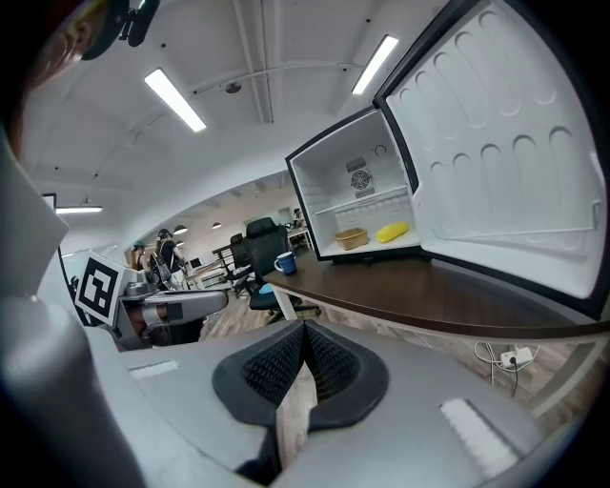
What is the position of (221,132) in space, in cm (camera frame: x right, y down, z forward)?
(-184.6, -244.3, 242.1)

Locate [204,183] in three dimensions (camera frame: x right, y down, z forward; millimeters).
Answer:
(-2283, -1371, 2711)

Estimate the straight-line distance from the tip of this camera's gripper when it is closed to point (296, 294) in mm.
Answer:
459

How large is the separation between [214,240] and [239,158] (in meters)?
2.90

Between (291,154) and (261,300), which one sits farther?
(261,300)

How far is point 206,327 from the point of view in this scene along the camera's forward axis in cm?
185.0

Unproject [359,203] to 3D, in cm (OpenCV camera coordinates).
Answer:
(25.7, -19.4, 64.8)

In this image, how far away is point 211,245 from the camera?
441.1cm

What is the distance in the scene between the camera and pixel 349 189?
64.7 cm

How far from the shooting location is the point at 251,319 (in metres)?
1.77

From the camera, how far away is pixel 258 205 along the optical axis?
4.37 m

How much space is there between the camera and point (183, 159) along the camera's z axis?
238.8cm

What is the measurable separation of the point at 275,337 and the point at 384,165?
69.0cm

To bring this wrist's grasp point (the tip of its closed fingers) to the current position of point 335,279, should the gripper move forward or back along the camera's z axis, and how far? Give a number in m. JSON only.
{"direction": "forward", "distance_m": 0.367}

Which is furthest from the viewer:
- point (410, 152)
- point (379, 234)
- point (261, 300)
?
point (261, 300)

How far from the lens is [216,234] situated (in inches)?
171.62

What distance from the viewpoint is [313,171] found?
627mm

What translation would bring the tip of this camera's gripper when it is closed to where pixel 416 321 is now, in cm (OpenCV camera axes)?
(21.1, 8.9, 10.0)

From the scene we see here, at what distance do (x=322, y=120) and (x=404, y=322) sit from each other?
4.05m

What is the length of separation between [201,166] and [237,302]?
303.9 cm

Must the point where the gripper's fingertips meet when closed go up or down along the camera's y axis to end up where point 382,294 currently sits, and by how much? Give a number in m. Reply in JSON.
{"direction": "down", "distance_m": 0.067}

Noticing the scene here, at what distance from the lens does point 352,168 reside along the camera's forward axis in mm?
606

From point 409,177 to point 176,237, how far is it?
6.35 meters

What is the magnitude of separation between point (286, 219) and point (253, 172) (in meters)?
1.97

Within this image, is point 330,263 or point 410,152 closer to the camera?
point 410,152

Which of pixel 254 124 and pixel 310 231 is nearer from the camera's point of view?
pixel 310 231

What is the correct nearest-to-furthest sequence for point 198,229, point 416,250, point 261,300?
point 416,250, point 261,300, point 198,229
